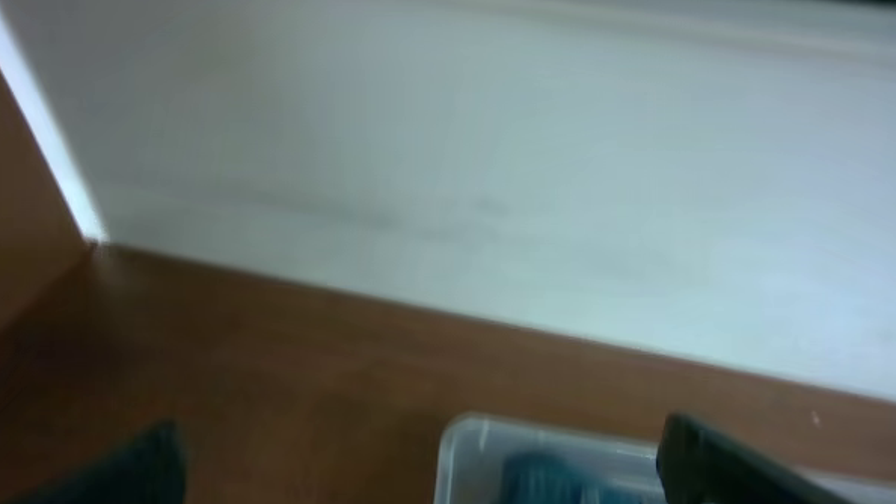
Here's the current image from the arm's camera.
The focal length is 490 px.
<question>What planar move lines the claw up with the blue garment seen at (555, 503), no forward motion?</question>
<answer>Right by 90mm, then down by 220mm.</answer>
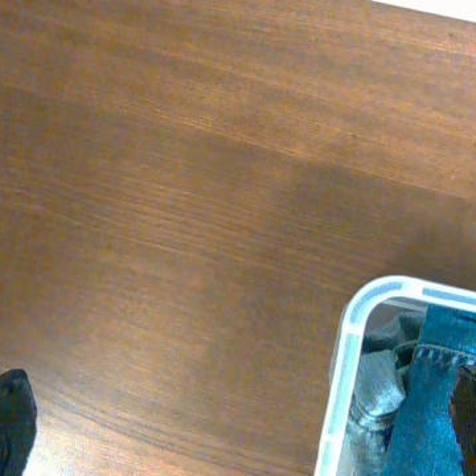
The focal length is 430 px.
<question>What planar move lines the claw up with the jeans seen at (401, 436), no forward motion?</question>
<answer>Right by 85mm, then down by 125mm.</answer>
